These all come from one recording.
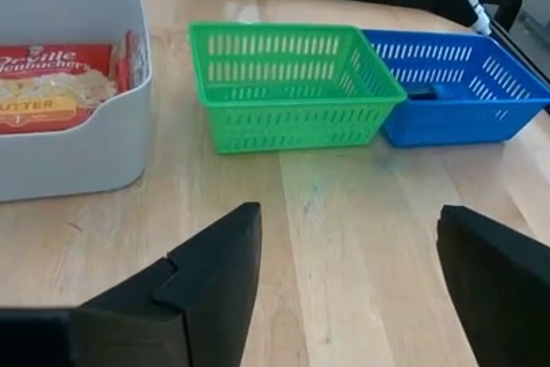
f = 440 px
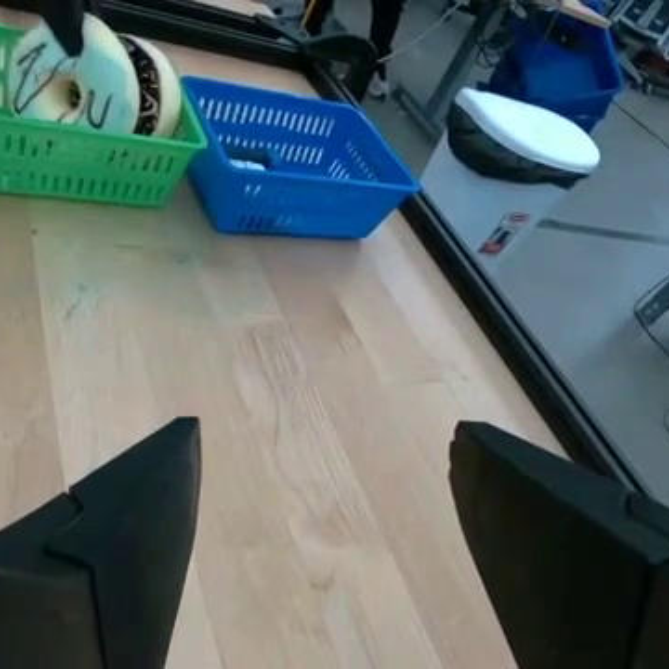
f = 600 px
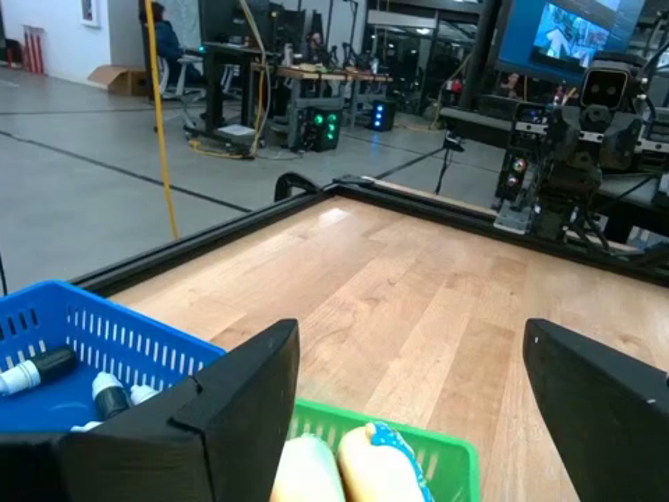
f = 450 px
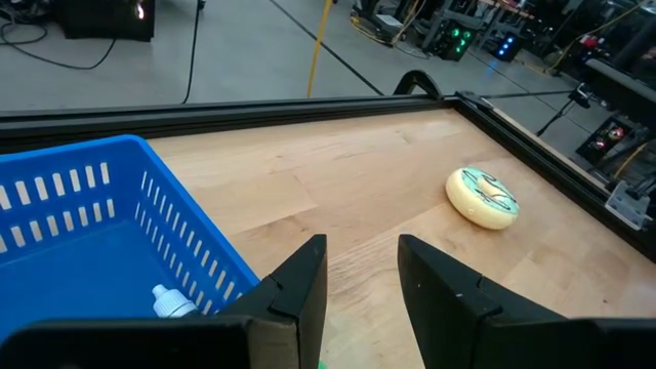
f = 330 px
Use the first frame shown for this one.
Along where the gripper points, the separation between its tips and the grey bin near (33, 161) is 12.8 centimeters.
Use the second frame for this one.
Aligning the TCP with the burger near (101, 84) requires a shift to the left.
